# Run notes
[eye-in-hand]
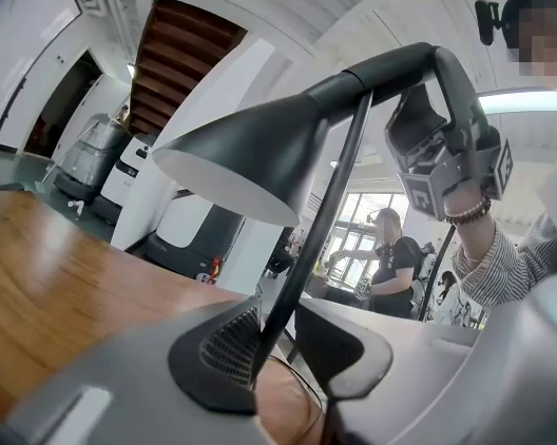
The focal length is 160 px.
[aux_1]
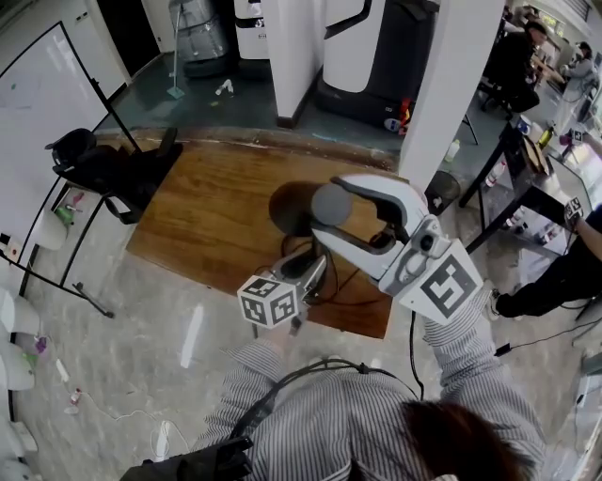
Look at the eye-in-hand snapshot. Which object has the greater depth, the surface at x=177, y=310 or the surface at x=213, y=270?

surface at x=213, y=270

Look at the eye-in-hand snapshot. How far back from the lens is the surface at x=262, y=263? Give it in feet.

3.6

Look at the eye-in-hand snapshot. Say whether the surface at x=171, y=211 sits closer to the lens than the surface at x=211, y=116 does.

yep

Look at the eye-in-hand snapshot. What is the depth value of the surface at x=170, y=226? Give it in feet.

3.9

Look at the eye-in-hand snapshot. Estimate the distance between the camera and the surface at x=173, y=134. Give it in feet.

3.0

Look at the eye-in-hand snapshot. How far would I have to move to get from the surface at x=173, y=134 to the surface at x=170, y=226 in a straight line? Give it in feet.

2.4

